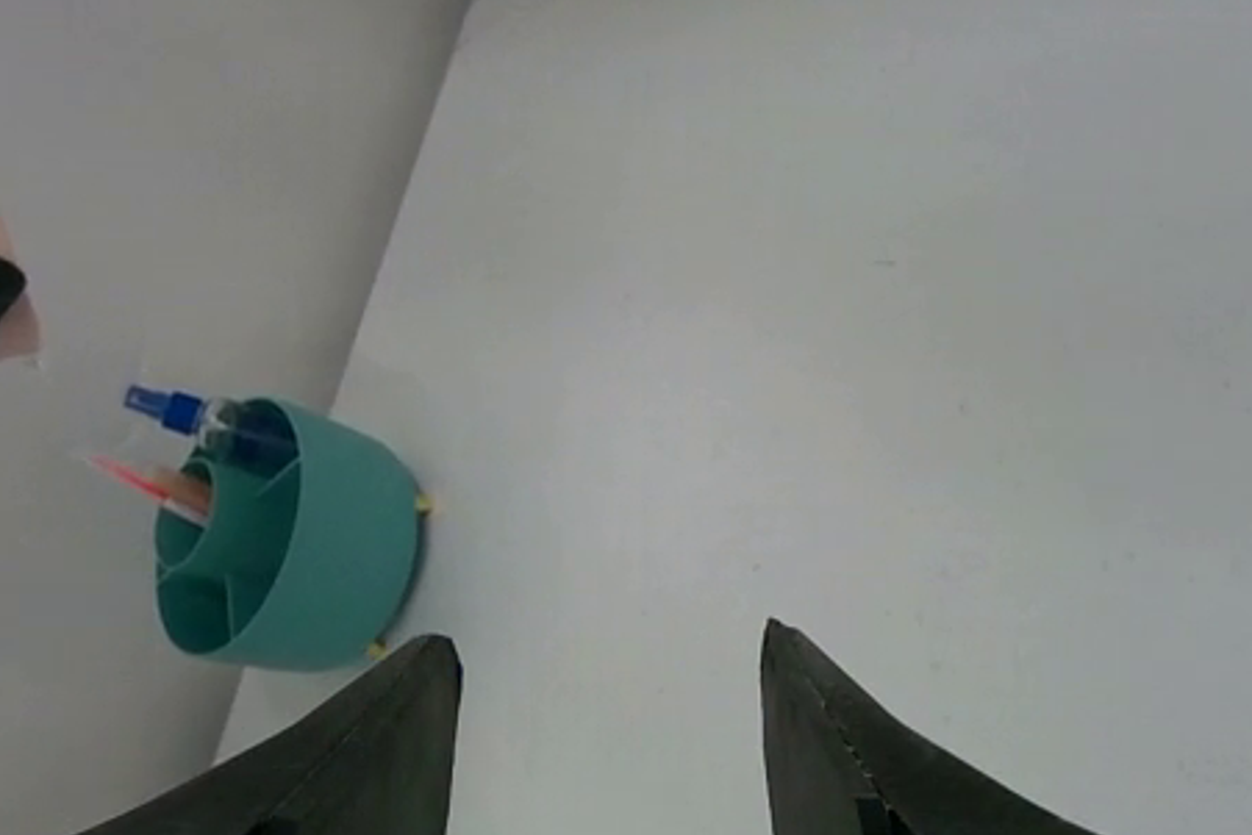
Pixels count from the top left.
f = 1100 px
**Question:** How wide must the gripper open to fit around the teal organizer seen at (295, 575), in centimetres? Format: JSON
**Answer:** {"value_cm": 11.1}

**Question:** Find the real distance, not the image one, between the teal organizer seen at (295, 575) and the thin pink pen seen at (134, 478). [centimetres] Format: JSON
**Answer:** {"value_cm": 11.4}

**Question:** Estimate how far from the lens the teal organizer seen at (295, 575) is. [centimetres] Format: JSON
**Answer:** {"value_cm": 55.5}

